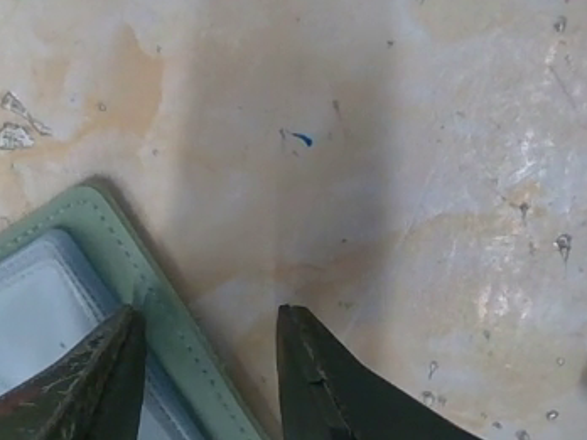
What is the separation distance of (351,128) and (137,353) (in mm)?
60

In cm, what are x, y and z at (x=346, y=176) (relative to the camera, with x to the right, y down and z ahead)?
(1.0, -0.8, 14.2)

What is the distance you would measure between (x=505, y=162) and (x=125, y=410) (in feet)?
0.27

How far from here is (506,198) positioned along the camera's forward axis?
141mm

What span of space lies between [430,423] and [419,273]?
0.200 ft

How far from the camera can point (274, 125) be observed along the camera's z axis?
5.52 inches

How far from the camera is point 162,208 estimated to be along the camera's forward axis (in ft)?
0.48

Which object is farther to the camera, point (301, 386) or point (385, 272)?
point (385, 272)

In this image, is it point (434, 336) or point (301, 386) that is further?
point (434, 336)

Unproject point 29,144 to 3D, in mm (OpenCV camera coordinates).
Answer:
(-54, -16, 145)

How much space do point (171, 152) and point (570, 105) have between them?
75 mm

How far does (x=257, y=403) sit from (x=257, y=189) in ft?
0.16

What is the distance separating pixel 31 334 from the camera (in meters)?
0.15

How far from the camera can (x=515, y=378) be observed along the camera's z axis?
15.2 centimetres

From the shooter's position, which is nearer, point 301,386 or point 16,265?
point 301,386

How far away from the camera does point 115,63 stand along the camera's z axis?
0.456 feet

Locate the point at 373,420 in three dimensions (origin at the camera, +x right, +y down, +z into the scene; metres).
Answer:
(0.009, 0.024, 0.088)

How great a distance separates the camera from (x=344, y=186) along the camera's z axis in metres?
0.14

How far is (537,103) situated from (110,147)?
81 mm

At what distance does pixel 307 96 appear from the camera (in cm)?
13.8

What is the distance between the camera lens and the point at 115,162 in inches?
5.71
